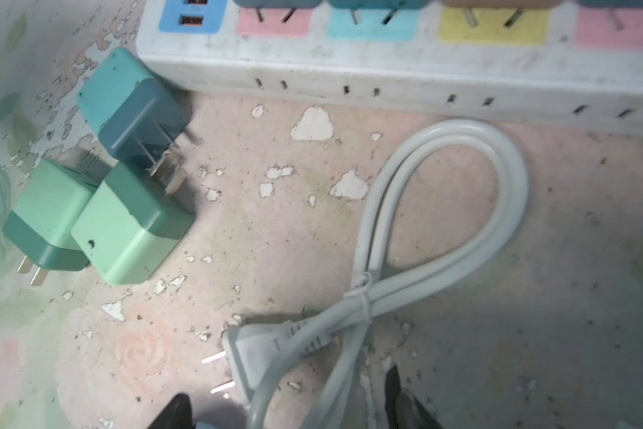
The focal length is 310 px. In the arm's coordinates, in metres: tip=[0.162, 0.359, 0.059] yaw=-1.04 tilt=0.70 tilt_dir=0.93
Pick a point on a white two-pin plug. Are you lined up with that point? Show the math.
White two-pin plug: pixel (250, 361)
Spot straight below the gripper: (316, 368)
Offset right in the image ≈ -0.025 m
Offset up in the image ≈ 0.005 m
Image right, in the arm's axes = (cos(yaw), sin(yaw)) = (cos(-1.04), sin(-1.04)) = (0.506, -0.862)
Image up, in the arm's axes = (-sin(yaw), cos(yaw)) = (0.862, 0.506)
Move = offset right × image right + offset up × image up = -0.025 × (0.506, -0.862) + 0.005 × (0.862, 0.506) = (-0.008, 0.024) m
New position = tip + move = (0.162, 0.359) + (-0.008, 0.024) = (0.154, 0.383) m
Length of the move = √((-0.008)² + 0.024²) = 0.025 m
Lined up (within 0.02 m)? 0.025 ≥ 0.02, so no
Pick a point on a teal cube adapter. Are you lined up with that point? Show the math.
Teal cube adapter: pixel (127, 111)
Spot straight below the gripper: (316, 368)
Offset right in the image ≈ -0.088 m
Offset up in the image ≈ 0.115 m
Image right, in the arm's axes = (cos(yaw), sin(yaw)) = (cos(-1.04), sin(-1.04)) = (0.506, -0.862)
Image up, in the arm's axes = (-sin(yaw), cos(yaw)) = (0.862, 0.506)
Move = offset right × image right + offset up × image up = -0.088 × (0.506, -0.862) + 0.115 × (0.862, 0.506) = (0.055, 0.134) m
New position = tip + move = (0.162, 0.359) + (0.055, 0.134) = (0.217, 0.493) m
Length of the move = √(0.055² + 0.134²) = 0.145 m
Lined up (within 0.02 m)? 0.145 ≥ 0.02, so no
